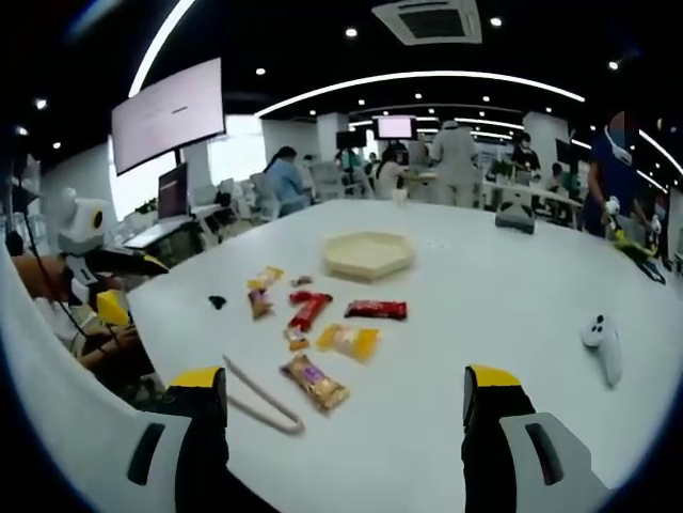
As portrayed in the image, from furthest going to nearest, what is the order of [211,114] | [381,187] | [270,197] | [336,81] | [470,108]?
[470,108] → [336,81] → [381,187] → [270,197] → [211,114]

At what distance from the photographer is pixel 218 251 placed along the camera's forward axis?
67.5 centimetres

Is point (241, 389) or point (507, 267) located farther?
point (507, 267)

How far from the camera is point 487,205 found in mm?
2572

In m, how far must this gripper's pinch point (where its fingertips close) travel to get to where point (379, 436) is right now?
0.117

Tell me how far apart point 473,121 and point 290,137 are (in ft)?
16.644

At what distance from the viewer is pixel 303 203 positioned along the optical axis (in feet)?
7.196

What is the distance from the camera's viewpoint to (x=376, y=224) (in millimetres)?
780

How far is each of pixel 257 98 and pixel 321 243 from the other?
16.098 ft

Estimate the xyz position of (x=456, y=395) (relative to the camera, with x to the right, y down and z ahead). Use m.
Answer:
(0.120, 0.143, 0.195)

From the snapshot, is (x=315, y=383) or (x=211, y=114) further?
(x=211, y=114)

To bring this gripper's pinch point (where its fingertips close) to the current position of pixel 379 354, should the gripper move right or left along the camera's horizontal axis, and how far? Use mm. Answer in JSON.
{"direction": "right", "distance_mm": 31}

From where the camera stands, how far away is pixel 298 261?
1.786 feet

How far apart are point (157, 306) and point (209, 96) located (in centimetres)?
75.2

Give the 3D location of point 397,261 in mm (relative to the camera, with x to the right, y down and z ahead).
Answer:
(102, -7, 438)

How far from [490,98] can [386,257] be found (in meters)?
5.690

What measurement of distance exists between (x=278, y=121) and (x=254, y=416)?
6.469m

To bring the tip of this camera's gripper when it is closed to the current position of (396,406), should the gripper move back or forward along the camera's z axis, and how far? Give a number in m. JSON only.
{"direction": "forward", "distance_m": 0.070}

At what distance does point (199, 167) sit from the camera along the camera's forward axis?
3741 mm

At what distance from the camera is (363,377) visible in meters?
0.238

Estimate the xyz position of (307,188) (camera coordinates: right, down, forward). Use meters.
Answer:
(-0.412, -0.826, 2.329)

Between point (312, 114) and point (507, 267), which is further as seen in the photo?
point (312, 114)

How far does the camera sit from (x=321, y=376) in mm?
224

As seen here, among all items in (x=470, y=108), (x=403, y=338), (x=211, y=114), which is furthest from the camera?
(x=470, y=108)

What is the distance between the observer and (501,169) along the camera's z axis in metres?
2.320

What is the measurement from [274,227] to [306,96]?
4.518 meters

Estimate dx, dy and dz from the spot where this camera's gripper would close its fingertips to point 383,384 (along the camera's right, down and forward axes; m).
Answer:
(0.031, 0.079, 0.099)
